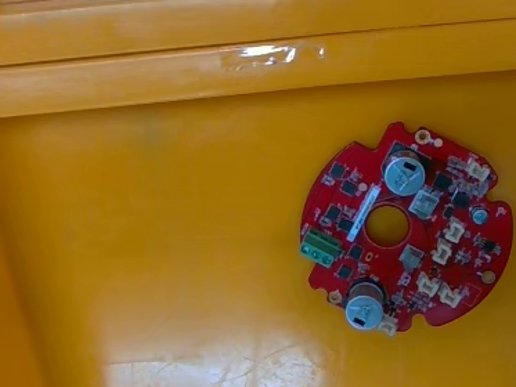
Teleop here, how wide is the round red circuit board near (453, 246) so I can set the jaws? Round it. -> I'd estimate 9cm.
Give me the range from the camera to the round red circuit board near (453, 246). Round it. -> The round red circuit board near (453, 246) sits about 24cm away.
